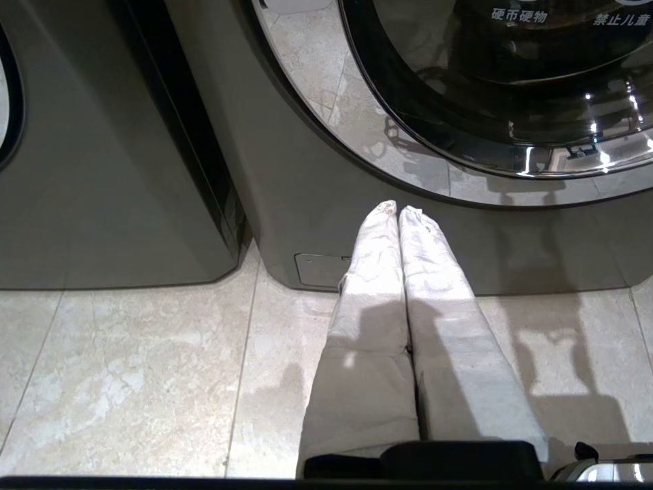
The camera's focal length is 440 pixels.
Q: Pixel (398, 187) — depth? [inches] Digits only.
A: 19.2
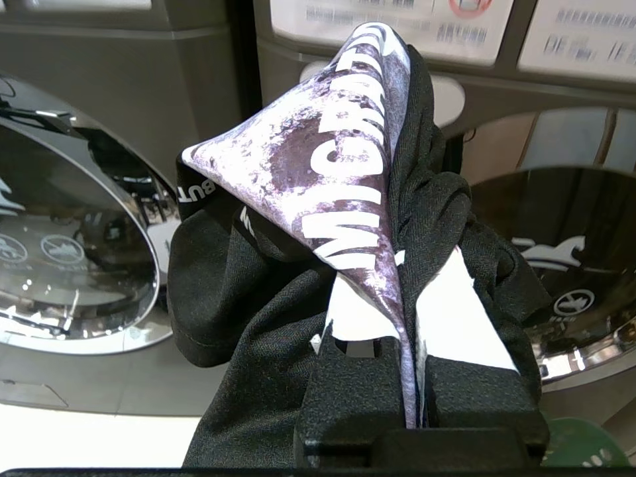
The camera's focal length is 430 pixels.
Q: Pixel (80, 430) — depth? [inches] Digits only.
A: 40.5
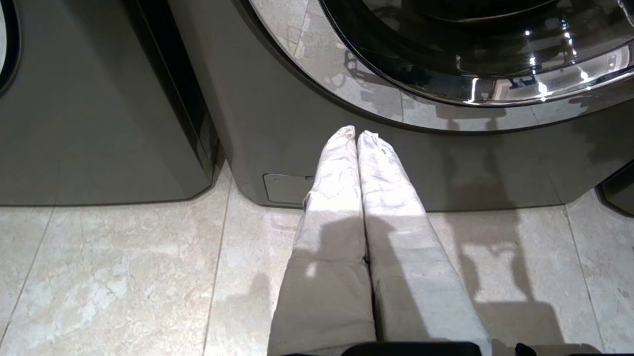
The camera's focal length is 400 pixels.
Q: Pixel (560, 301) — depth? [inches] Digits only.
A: 28.2
